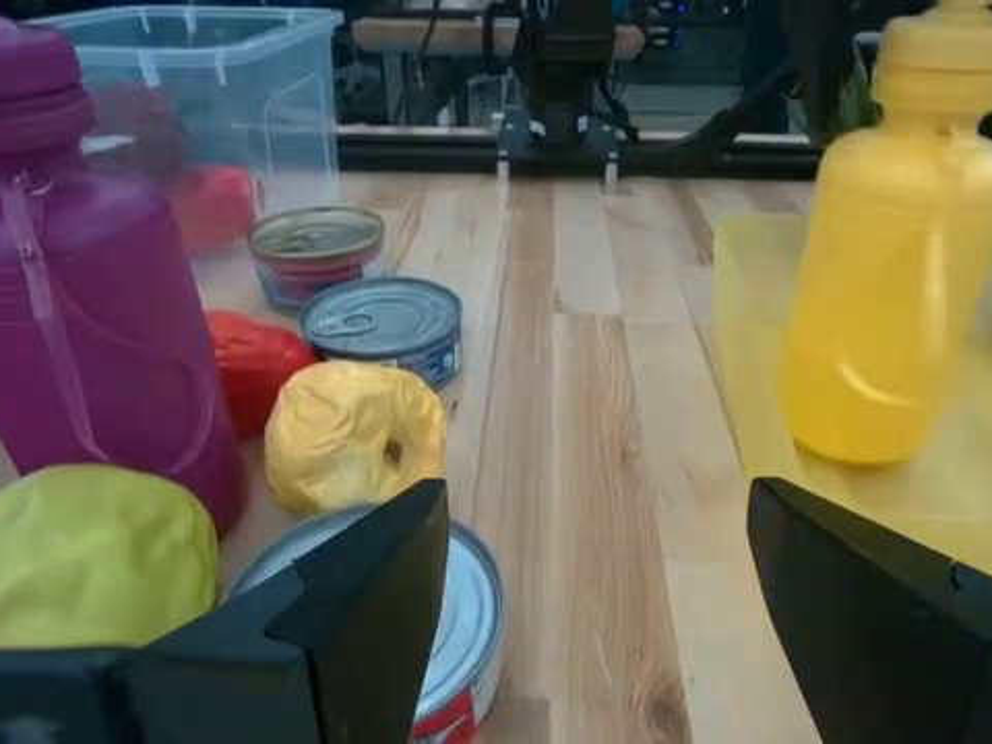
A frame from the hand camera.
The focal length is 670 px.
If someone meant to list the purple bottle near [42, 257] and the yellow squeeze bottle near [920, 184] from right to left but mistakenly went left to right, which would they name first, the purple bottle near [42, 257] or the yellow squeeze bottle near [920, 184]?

the purple bottle

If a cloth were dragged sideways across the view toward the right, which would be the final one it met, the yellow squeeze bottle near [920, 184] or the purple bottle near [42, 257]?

the yellow squeeze bottle

